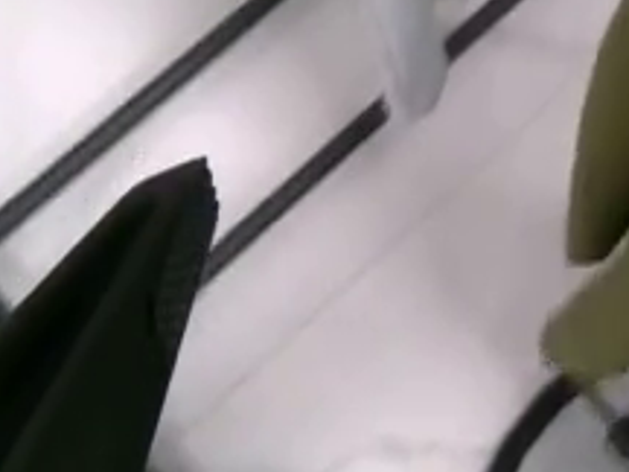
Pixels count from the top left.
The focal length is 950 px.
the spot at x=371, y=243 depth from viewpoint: 75.9 cm
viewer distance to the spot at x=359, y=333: 74.1 cm
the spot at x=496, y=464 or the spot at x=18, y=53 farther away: The spot at x=18, y=53
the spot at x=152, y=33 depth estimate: 83.8 cm
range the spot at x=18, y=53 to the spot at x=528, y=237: 45.7 cm
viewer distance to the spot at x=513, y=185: 75.2 cm
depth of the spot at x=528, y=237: 73.7 cm
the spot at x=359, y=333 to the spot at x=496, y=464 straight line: 14.4 cm
